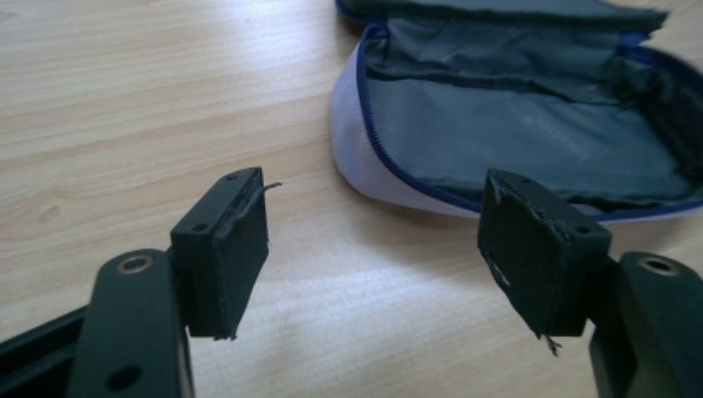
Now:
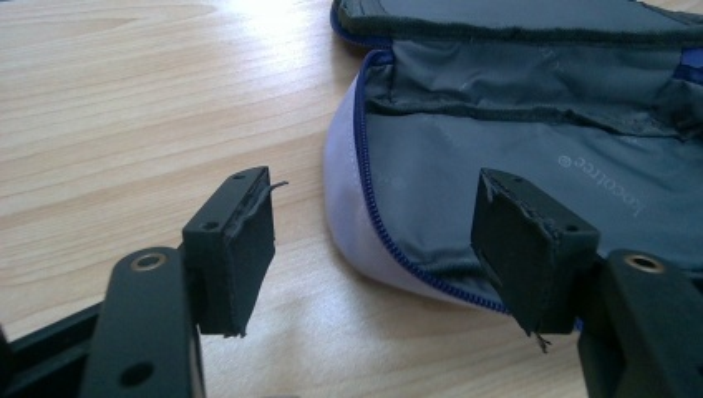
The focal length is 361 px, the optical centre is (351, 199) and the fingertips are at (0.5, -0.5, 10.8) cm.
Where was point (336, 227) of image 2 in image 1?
[342, 162]
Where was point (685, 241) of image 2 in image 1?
[619, 178]
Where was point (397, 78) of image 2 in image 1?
[390, 50]
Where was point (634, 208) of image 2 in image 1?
[580, 156]
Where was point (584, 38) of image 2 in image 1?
[543, 21]
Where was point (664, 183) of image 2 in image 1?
[605, 138]
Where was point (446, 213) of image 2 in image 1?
[430, 153]
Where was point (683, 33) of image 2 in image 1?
[621, 19]
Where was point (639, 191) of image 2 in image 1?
[584, 144]
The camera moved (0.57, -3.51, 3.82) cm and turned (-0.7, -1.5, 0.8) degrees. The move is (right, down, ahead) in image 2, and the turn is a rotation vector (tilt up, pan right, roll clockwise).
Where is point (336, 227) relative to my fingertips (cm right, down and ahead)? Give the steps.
Match in image 1: (342, 162)
Lens distortion: small
With the camera's turn undone = (342, 162) rotated by (0.7, 1.5, -0.8) degrees = (351, 158)
Parallax in y = 158 - 227 = -69 px
Pixels from centre = 158 - 199 = -41 px
Depth = (focal length · move down - pixels from centre · move ahead) / parallax = (361 · (-3.51) - (-41) · 3.82) / (-69) = (-1267.11 - (-156.62)) / (-69) = -1110.49 / (-69) = 16.1 cm
Right of the camera = (x - centre x) · depth / focal length = (336 - 351) · 16.1 / 361 = -0.7 cm
Down from the camera = (y - centre y) · depth / focal length = (227 - 199) · 16.1 / 361 = 1.2 cm
From the fingertips = (right, down, depth) - fingertips = (-0.7, 1.2, 16.1) - (0.5, -0.5, 10.8) = (-1.2, 1.7, 5.3) cm
Between the fingers? no
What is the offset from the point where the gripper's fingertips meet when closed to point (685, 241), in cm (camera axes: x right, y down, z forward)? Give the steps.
Match in image 1: (619, 178)
Lens distortion: small
With the camera's turn undone = (619, 178) rotated by (0.7, 1.5, -0.8) degrees = (634, 169)
Parallax in y = 169 - 241 = -72 px
Pixels from centre = 169 - 199 = -30 px
Depth = (focal length · move down - pixels from centre · move ahead) / parallax = (361 · (-3.51) - (-30) · 3.82) / (-72) = (-1267.11 - (-114.6)) / (-72) = -1152.51 / (-72) = 16.0 cm
Right of the camera = (x - centre x) · depth / focal length = (685 - 351) · 16.0 / 361 = 14.8 cm
Down from the camera = (y - centre y) · depth / focal length = (241 - 199) · 16.0 / 361 = 1.9 cm
From the fingertips = (right, down, depth) - fingertips = (14.8, 1.9, 16.0) - (0.5, -0.5, 10.8) = (14.3, 2.4, 5.2) cm
Between the fingers? no
